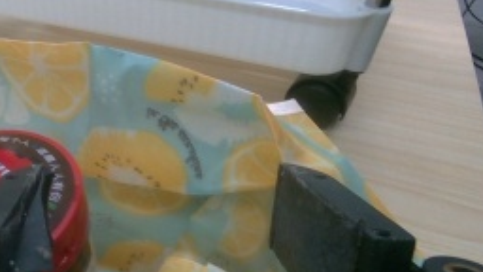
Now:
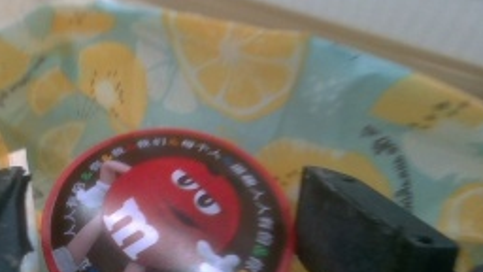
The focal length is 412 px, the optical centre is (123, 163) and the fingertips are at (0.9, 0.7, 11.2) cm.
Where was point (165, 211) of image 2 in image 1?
out of view
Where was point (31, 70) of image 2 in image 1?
out of view
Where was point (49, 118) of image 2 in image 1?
out of view
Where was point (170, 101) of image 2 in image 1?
[9, 115]
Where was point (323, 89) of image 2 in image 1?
[106, 83]
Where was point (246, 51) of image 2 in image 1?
[49, 63]
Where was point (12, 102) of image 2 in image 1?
out of view
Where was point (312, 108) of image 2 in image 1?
[103, 99]
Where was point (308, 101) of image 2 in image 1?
[99, 94]
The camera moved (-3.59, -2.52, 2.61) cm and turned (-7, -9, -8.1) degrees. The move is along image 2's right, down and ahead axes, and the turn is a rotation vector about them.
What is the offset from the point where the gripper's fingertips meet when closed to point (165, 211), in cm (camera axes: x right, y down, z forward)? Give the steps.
Match in image 1: out of view, so can't triangulate
Estimated depth ≈ 10.4 cm
Right of the camera = (x − centre x) × depth / focal length = (165 − 123) × 10.4 / 412 = 1.1 cm
Down from the camera = (y − centre y) × depth / focal length = (211 − 163) × 10.4 / 412 = 1.2 cm
Offset = (right, down, depth) − fingertips = (1.1, 1.2, 10.4) − (0.9, 0.7, 11.2) = (0.2, 0.5, -0.8) cm
Between the fingers? yes
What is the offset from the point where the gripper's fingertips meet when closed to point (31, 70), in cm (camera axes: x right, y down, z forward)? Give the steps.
Match in image 1: out of view, so can't triangulate
Estimated depth ≈ 17.4 cm
Right of the camera = (x − centre x) × depth / focal length = (31 − 123) × 17.4 / 412 = -3.9 cm
Down from the camera = (y − centre y) × depth / focal length = (70 − 163) × 17.4 / 412 = -3.9 cm
Offset = (right, down, depth) − fingertips = (-3.9, -3.9, 17.4) − (0.9, 0.7, 11.2) = (-4.8, -4.6, 6.2) cm
Between the fingers? no
